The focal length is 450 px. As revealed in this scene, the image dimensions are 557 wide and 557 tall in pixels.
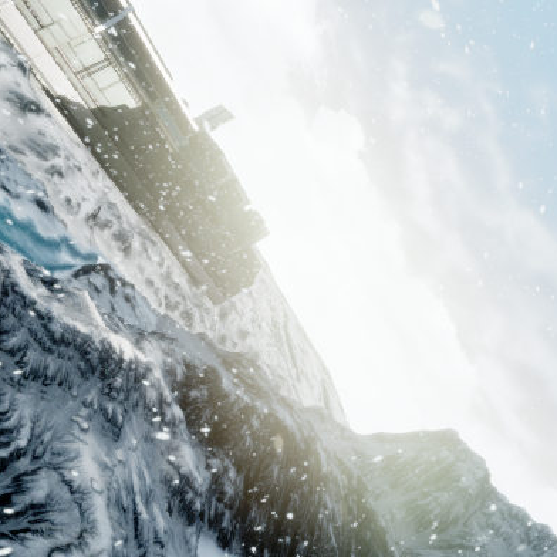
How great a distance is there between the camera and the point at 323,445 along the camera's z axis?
70.9 feet

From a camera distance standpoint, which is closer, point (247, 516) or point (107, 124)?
point (247, 516)

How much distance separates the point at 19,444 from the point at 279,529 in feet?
36.4

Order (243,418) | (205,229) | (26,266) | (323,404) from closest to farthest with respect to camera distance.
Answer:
(26,266) → (243,418) → (205,229) → (323,404)

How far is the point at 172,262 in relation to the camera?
2443 centimetres

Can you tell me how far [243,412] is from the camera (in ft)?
48.5

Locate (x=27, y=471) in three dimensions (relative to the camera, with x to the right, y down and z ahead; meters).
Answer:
(-3.11, 2.42, 6.35)

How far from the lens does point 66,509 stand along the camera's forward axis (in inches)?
254

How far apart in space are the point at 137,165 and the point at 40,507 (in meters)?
17.7

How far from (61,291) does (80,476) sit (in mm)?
3291

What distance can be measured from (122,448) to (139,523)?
4.13 ft

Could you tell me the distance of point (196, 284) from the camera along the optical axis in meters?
25.7

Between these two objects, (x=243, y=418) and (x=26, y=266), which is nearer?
(x=26, y=266)

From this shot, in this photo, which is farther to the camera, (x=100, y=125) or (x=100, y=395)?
(x=100, y=125)

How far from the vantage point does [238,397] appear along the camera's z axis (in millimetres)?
14982

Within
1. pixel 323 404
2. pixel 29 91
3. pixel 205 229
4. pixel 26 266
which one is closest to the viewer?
pixel 26 266

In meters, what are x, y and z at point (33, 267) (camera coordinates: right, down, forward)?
(-4.40, -0.22, 9.00)

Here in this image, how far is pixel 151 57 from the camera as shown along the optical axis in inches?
870

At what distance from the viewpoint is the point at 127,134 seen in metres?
20.8

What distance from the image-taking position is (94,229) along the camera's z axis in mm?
17390

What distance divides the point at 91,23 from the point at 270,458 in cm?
1775

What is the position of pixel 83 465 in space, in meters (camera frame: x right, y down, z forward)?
(-2.74, 2.67, 7.10)

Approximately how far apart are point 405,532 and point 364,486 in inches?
297
